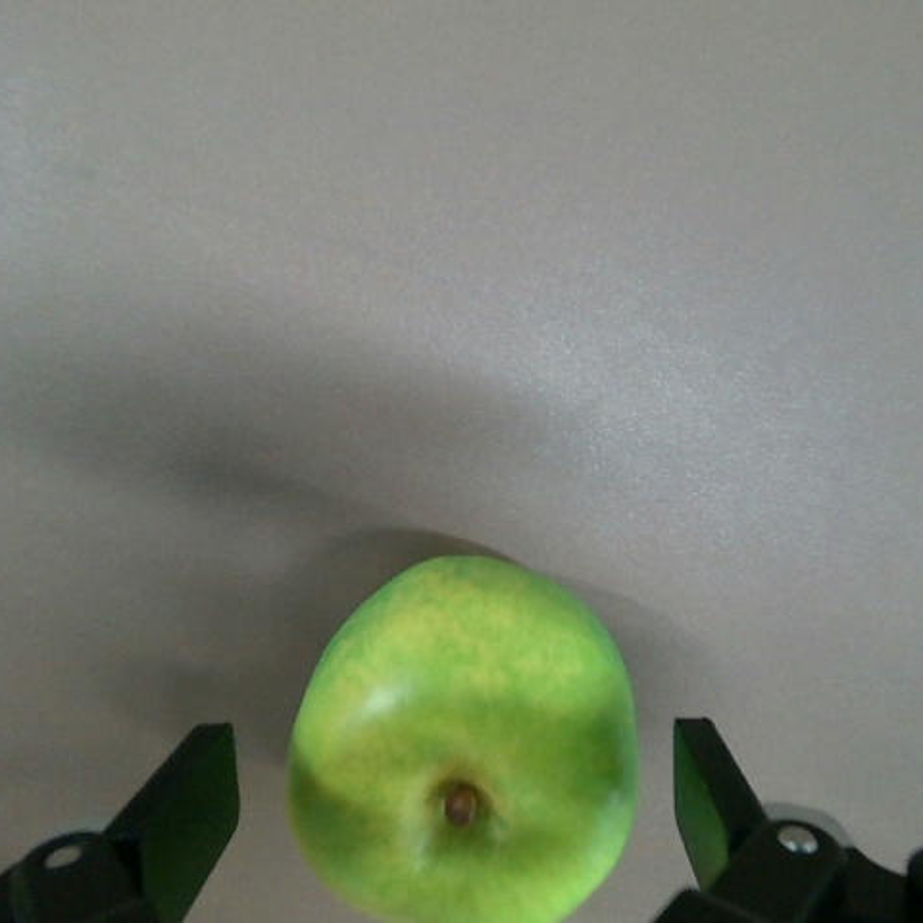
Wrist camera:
Point to an apple, then give the depth in inches.
(x=464, y=743), 5.7 inches
